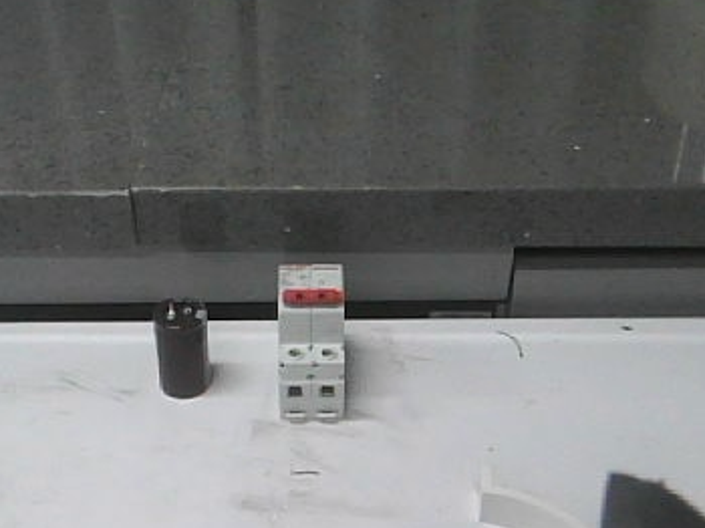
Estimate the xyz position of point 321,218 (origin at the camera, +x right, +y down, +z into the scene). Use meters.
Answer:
(-0.018, -0.026, 0.578)

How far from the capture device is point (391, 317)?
0.632 meters

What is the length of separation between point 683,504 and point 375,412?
1.453 ft

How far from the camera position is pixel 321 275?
0.537m

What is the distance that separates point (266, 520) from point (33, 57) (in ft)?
1.388

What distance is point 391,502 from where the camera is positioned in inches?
19.43

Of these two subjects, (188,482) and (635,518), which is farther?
(188,482)

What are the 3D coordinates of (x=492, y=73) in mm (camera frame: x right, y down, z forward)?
(96, -132, 707)

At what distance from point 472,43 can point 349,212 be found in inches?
9.48

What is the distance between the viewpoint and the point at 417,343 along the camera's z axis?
0.602 metres

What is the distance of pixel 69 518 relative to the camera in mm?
477

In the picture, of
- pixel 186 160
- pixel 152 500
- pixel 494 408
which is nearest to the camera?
pixel 152 500

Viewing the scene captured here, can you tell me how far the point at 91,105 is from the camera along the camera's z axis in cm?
65.8

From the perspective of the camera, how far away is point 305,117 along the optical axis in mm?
645

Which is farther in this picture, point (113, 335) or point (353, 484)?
point (113, 335)

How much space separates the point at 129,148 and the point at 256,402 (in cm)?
18.0

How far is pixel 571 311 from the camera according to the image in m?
0.631

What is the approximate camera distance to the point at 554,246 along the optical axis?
59.7cm

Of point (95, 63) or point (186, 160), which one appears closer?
point (186, 160)

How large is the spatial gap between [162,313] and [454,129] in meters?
0.222

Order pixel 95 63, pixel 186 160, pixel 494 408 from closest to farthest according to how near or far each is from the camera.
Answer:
1. pixel 494 408
2. pixel 186 160
3. pixel 95 63

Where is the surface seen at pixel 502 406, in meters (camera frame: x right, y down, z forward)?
(0.083, 0.079, 0.557)

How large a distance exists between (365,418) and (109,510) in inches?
5.80
